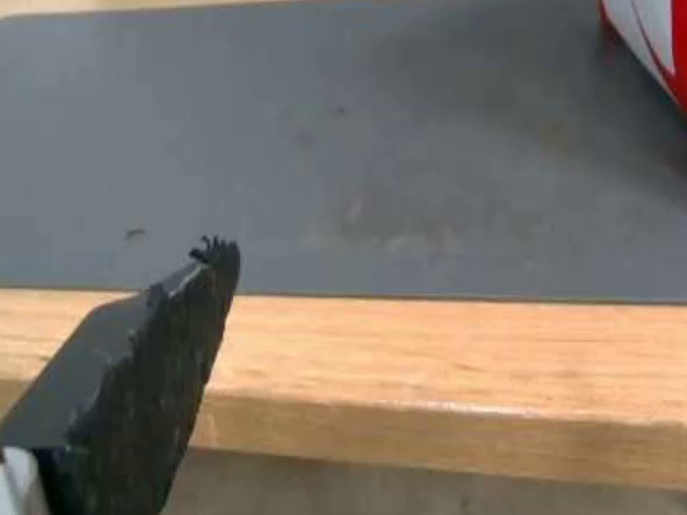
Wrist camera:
is the spot at pixel (x=59, y=477) nearer to camera compared to the spot at pixel (x=352, y=440)
yes
Determine the distance from the spot at pixel (x=638, y=503) to the spot at pixel (x=352, y=440). Give it in mm. Leave out the unit.
1000
In this picture, how far from the camera is the spot at pixel (x=638, y=503)? Give it in mm. Leave out the unit.
993
Let me know how far beyond the spot at pixel (x=631, y=273) the spot at pixel (x=571, y=15) sits along the viewing direction. Give it in mm. Leave out the unit.
233
